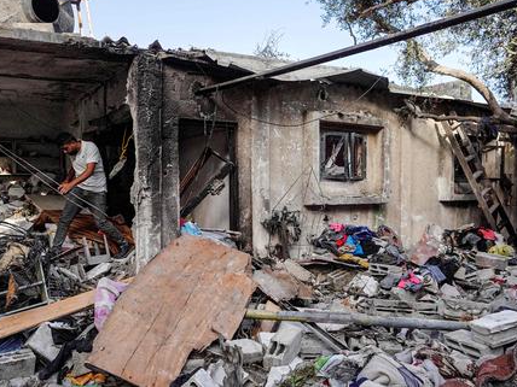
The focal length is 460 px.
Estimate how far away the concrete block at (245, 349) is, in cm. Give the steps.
Edge pixels: (230, 346), (262, 346)
Real span ≈ 31.9 cm
Span in the image = 262 - 230 = 32 px
Depth = focal length · real span / span in the image = 460 · 31.9 / 32 = 458.6 cm
